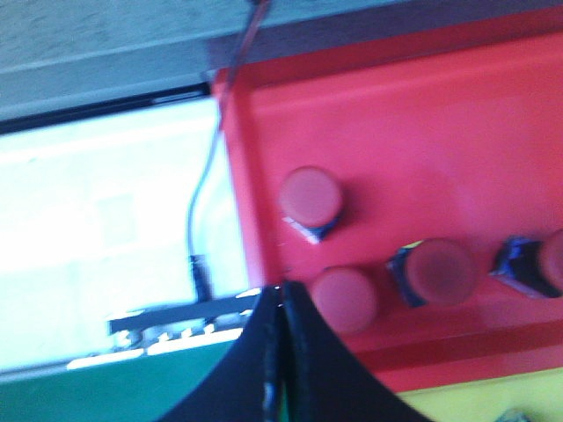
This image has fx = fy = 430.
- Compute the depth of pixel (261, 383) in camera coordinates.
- Maybe 7.0 centimeters.
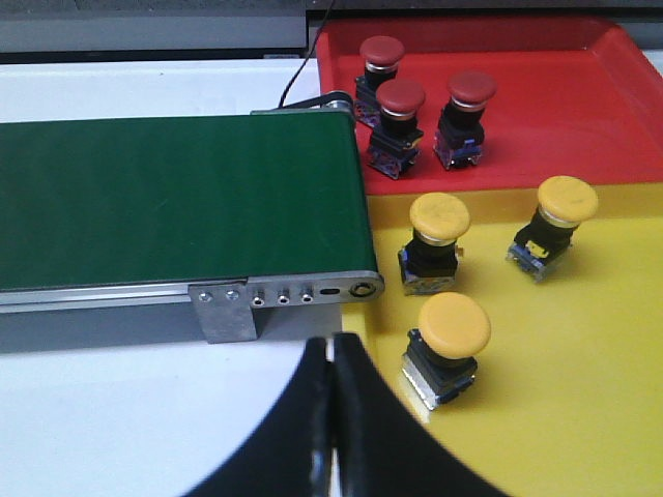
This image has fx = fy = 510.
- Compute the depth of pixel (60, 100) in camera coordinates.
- Maybe 51.0 centimeters.
